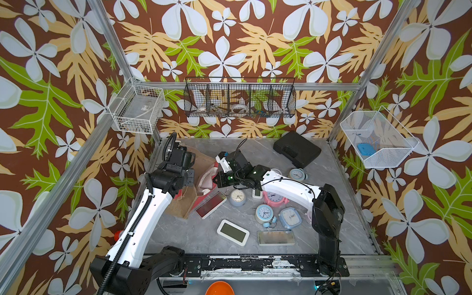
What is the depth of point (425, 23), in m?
0.644
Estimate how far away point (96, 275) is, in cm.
37.2
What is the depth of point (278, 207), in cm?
92.8
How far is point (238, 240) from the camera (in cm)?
78.4
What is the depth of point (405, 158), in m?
0.701
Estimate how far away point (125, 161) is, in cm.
91.4
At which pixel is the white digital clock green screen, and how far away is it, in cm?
(235, 234), 79.9 cm
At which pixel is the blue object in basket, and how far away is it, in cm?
(366, 149), 81.9 cm
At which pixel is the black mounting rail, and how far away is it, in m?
(193, 266), 0.752 m
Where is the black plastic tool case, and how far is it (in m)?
(299, 150), 1.090 m
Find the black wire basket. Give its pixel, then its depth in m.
(275, 97), 0.983 m
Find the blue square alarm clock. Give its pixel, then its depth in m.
(290, 218), 0.857 m
